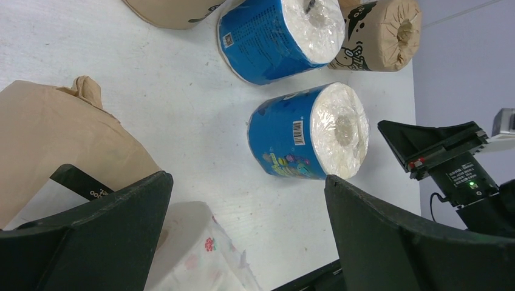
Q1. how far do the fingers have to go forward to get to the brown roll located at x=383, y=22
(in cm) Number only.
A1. 26.3

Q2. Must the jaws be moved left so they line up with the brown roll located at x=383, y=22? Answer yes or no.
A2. no

